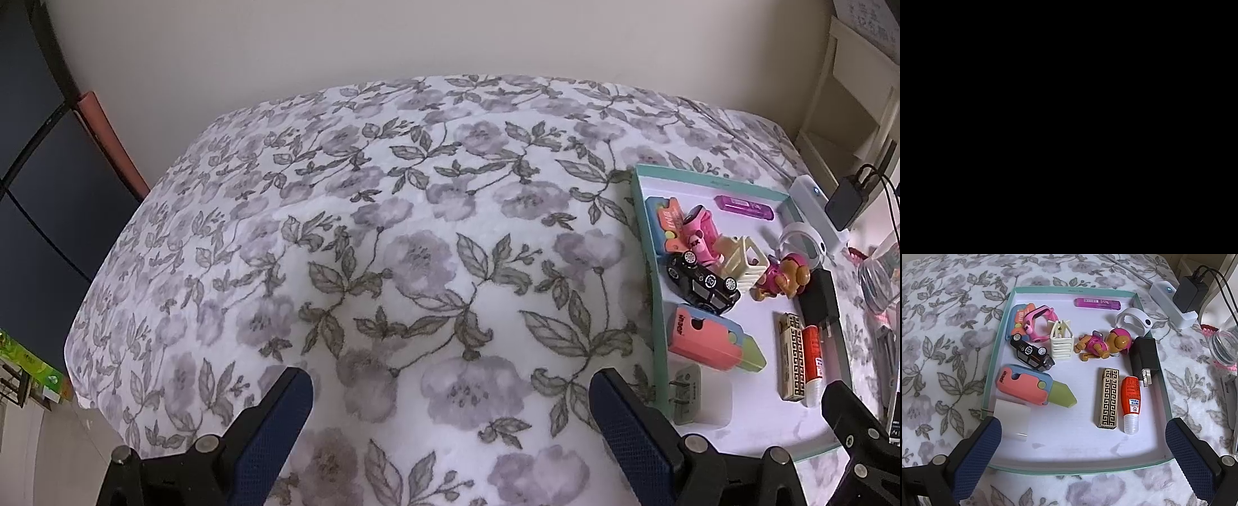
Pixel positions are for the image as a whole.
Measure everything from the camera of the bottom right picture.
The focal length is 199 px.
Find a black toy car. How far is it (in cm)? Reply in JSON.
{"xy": [1031, 353], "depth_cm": 25.3}
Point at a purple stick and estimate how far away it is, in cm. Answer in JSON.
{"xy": [1097, 303], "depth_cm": 34.6}
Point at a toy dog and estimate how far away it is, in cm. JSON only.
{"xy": [1104, 344], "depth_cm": 27.5}
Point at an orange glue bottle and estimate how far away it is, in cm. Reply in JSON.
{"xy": [1131, 403], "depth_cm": 23.7}
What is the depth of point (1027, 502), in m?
0.180
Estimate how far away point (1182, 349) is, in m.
0.324
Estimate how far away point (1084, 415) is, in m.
0.245
